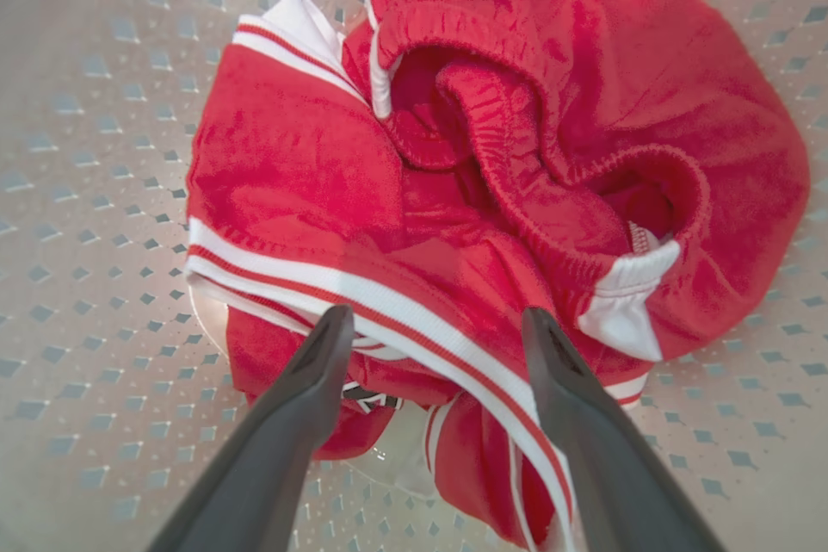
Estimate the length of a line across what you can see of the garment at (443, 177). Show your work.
True size ~ 20.0 cm
Opposite edges: (230, 45), (707, 342)
Size in pixels = sqrt((707 - 230)**2 + (342 - 45)**2) = 562 px
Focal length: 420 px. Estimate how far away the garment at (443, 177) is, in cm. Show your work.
Depth = focal length * true size / size in pixels = 420 * 20.0 / 562 = 14.9 cm
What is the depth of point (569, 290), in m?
0.15
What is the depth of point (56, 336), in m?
0.12
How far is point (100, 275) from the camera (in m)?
0.13
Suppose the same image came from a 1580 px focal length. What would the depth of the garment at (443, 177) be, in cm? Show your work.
Depth = focal length * true size / size in pixels = 1580 * 20.0 / 562 = 56.2 cm
